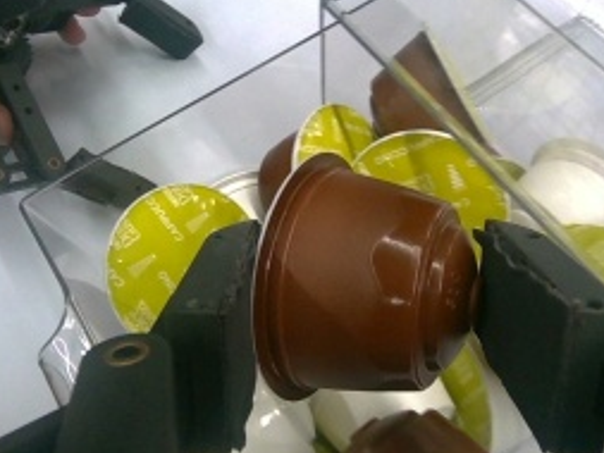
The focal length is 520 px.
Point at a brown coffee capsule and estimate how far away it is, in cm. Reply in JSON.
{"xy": [366, 270], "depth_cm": 8.7}
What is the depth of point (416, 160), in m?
0.16
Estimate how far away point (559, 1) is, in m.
0.31
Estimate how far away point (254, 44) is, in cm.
30.4
